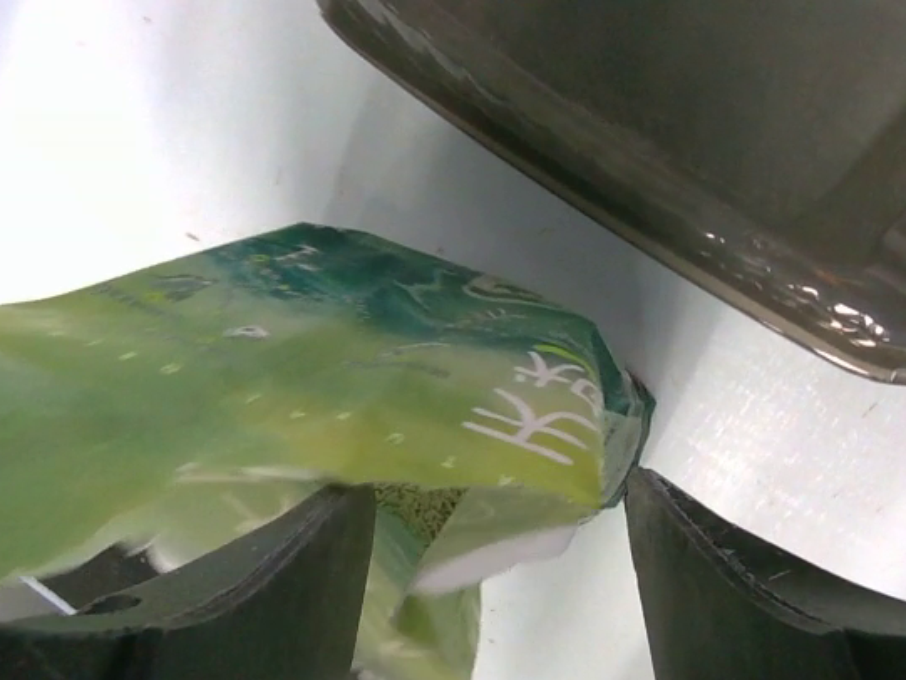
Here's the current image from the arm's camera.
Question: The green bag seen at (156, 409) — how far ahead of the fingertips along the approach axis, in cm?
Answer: 1.0

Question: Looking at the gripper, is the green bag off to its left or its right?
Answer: left

